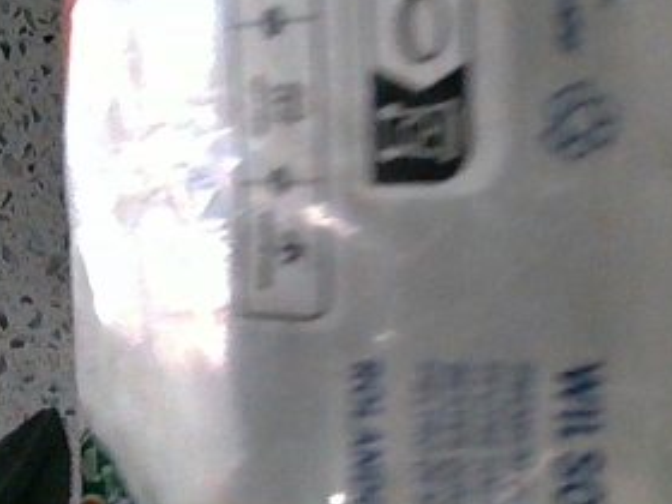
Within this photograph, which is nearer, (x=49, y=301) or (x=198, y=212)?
(x=198, y=212)

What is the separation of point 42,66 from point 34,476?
2.75 inches

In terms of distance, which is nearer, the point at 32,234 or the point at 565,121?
the point at 565,121

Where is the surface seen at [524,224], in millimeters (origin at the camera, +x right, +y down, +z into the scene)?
(12, -2, 62)

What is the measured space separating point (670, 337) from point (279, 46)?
3.3 cm

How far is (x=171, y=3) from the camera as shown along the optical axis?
6.9cm

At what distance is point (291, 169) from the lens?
0.216 feet

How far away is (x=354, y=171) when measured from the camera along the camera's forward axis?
0.211 feet

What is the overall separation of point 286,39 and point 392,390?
0.025 meters

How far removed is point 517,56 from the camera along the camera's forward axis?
6.1 centimetres

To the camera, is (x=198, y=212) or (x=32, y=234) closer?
(x=198, y=212)

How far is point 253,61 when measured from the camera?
66 millimetres

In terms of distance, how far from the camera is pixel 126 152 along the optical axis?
72mm

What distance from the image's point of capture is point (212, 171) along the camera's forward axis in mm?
68

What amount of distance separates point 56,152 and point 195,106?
0.258 feet

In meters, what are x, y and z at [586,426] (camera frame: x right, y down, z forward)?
(0.017, 0.012, 0.063)

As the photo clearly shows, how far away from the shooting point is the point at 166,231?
7.1 centimetres

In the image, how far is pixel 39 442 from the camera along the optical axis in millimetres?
94

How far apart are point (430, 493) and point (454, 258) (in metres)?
0.016

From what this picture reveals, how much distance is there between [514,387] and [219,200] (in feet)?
0.080

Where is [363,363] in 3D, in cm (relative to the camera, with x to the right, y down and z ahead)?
(0.2, 0.8, 6.6)
